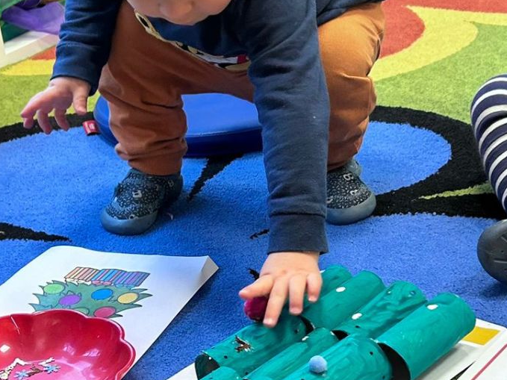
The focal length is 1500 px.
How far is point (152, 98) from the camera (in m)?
1.76
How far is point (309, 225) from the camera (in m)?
1.46
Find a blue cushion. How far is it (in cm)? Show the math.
Location: (206, 125)
Edges: (94, 118), (260, 129)
Span in the image = √((260 − 94)² + (129 − 118)²) = 166 px
Real span ≈ 21.6 cm
Depth = focal length × real span ÷ span in the image = 1500 × 21.6 ÷ 166 = 195.2 cm
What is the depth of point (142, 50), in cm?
171.7
